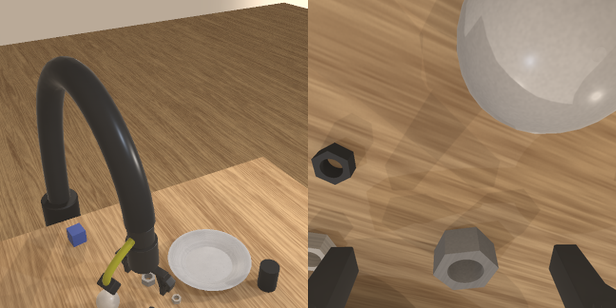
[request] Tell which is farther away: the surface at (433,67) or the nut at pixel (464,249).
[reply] My answer is the nut at pixel (464,249).
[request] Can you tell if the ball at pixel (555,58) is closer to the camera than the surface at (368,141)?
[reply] yes
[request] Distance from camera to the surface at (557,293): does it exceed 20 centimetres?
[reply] no
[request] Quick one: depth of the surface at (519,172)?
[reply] About 10.3 centimetres.
